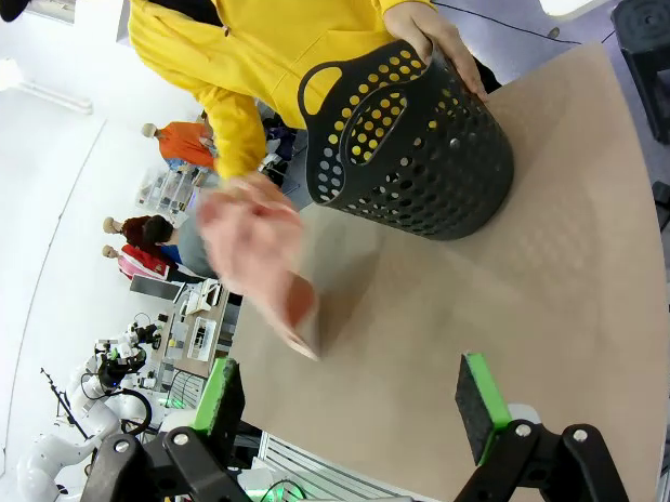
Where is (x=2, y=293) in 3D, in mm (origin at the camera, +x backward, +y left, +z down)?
(-3307, 3808, 459)

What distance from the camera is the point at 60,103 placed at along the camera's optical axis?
12.802 ft

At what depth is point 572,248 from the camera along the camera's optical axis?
37.6 centimetres

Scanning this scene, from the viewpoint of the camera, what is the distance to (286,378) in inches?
32.76

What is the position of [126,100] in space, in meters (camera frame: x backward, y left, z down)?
(-4.187, 2.615, -1.908)

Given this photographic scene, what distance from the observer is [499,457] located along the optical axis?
0.277 ft

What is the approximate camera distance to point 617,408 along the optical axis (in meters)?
0.271

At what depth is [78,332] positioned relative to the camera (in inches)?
149.58

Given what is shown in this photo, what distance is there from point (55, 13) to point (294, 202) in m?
3.556

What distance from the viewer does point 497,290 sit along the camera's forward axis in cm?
45.0

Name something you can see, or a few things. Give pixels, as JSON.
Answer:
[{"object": "towel", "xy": [253, 259]}]

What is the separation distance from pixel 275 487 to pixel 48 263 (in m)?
4.249

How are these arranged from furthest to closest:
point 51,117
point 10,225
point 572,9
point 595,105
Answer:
point 51,117, point 10,225, point 572,9, point 595,105

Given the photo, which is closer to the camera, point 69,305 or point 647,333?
point 647,333

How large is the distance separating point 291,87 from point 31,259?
14.828ft

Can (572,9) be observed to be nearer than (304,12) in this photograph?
Yes

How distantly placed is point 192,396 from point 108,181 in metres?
3.476

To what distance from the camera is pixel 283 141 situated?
13.730 feet
